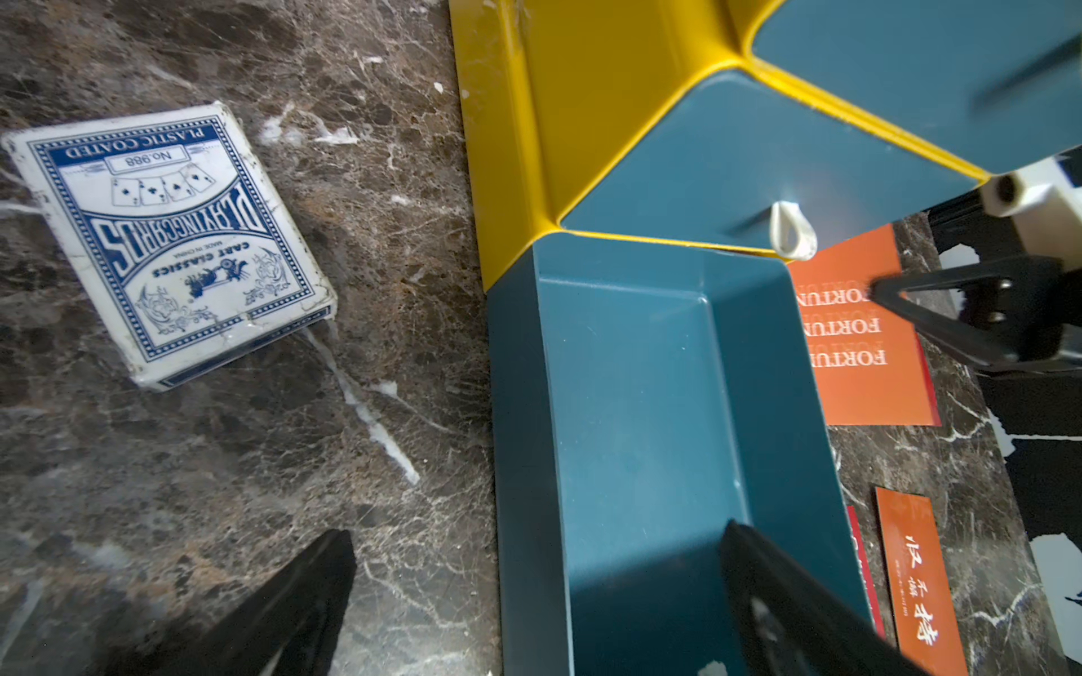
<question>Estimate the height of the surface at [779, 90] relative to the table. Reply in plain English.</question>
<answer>The surface at [779, 90] is 5.9 inches above the table.</answer>
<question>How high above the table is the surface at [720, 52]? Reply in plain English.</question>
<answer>Measured up from the table, the surface at [720, 52] is at 5.9 inches.</answer>
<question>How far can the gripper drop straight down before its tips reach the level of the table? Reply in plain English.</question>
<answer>To bring its tips level with the table, the hand must descend 3.6 inches.</answer>
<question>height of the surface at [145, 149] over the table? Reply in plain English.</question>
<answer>Measured up from the table, the surface at [145, 149] is at 0.8 inches.</answer>
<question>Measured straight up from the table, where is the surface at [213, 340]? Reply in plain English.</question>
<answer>Measured up from the table, the surface at [213, 340] is at 0.7 inches.</answer>
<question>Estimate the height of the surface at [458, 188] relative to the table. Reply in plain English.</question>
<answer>Relative to the table, the height of the surface at [458, 188] is 0.0 inches.</answer>
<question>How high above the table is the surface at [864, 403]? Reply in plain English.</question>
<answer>Relative to the table, the height of the surface at [864, 403] is 1.9 inches.</answer>
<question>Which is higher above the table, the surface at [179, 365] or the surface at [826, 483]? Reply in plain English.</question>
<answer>The one that's higher is the surface at [826, 483].</answer>
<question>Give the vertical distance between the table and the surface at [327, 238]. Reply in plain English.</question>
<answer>Relative to the table, the height of the surface at [327, 238] is 0.0 inches.</answer>
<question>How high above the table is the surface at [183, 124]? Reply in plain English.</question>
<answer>The surface at [183, 124] is 0.8 inches above the table.</answer>
